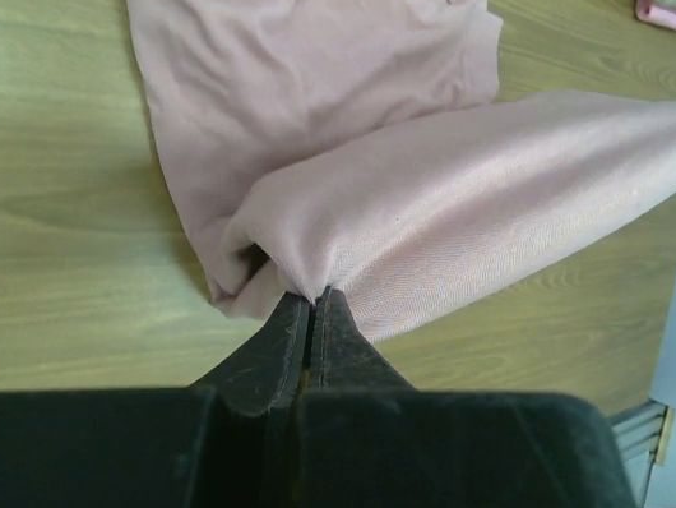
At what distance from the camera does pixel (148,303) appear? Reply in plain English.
Maybe 26.9 centimeters.
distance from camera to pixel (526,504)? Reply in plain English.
Its depth is about 3.1 centimeters.
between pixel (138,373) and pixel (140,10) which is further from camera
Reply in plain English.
I'd go with pixel (138,373).
